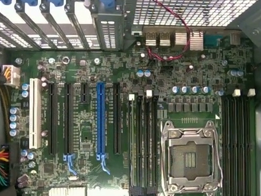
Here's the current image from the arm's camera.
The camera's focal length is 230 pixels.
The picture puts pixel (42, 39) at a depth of twenty-six centimetres.
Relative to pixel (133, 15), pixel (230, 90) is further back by five centimetres.
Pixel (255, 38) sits twenty-five centimetres from the camera.
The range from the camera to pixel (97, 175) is twenty-nine centimetres.
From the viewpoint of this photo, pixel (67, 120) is twenty-nine centimetres away.
